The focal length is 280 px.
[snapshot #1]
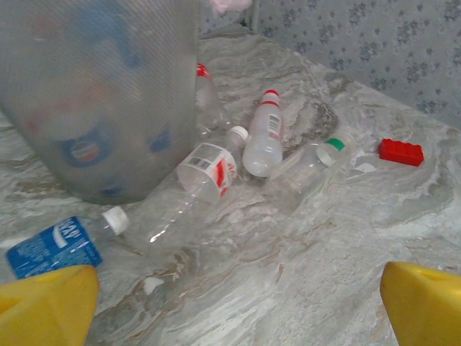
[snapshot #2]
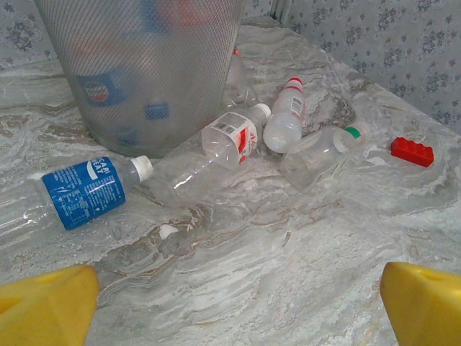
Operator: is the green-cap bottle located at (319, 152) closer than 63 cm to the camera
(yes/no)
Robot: Yes
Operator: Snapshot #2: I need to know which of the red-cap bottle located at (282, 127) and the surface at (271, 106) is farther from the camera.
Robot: My answer is the surface at (271, 106).
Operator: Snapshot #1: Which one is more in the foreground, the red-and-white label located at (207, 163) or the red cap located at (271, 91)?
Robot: The red-and-white label, I think.
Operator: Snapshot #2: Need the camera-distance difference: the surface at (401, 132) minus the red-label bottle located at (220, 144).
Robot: Just about 17.7 cm.
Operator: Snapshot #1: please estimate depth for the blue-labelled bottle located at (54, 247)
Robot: The depth is 27.5 cm.
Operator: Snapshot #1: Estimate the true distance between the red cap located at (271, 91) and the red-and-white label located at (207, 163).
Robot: About 24.2 cm apart.
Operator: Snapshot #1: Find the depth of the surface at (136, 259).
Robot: 33.5 cm, roughly.
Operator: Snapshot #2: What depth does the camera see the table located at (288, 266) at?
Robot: Maybe 33.4 cm.
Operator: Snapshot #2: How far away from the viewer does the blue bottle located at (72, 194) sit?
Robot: About 28.8 cm from the camera.
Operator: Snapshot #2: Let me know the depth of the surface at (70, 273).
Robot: The depth is 8.2 cm.
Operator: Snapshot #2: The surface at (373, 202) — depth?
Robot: The camera is 41.7 cm from the surface at (373, 202).
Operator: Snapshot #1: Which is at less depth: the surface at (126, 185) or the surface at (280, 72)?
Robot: The surface at (126, 185), it seems.
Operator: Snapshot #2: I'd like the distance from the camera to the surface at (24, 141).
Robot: 39.0 cm from the camera.
